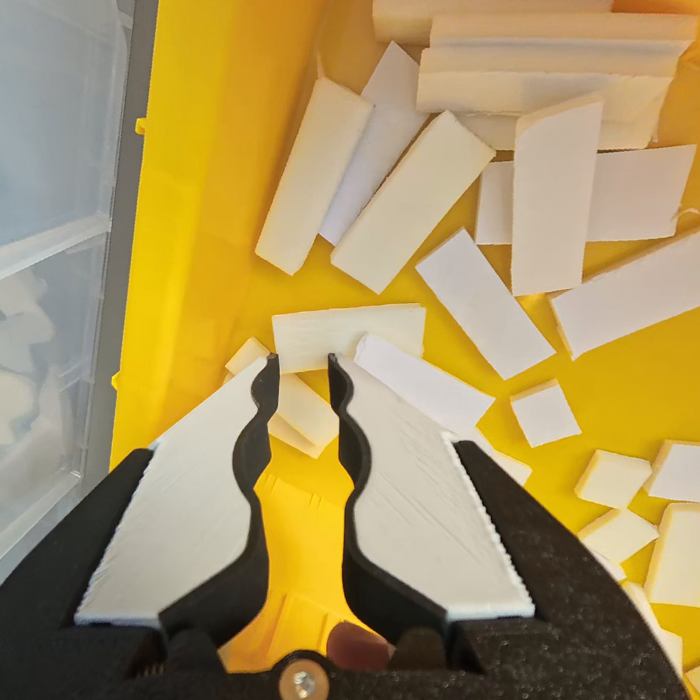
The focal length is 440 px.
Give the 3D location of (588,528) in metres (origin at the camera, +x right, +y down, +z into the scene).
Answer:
(0.094, 0.074, 0.179)

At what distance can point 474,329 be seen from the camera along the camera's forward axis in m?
0.153

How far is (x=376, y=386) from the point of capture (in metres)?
0.118

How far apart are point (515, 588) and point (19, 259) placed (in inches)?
6.59

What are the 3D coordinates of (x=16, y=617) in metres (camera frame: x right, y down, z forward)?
(-0.047, 0.038, 0.053)

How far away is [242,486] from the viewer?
80 millimetres

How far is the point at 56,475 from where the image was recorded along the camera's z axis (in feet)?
0.781

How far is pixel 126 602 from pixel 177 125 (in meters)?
0.098

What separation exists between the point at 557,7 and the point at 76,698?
0.497 ft

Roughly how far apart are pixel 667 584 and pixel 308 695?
19.3cm

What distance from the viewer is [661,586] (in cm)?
18.0

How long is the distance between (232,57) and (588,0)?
7.6cm

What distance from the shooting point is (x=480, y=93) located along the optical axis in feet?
0.385

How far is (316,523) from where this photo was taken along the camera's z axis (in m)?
0.191

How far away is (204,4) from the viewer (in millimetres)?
93

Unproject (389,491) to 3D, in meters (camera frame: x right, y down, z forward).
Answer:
(0.007, 0.028, 0.083)

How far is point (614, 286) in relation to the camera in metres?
0.141
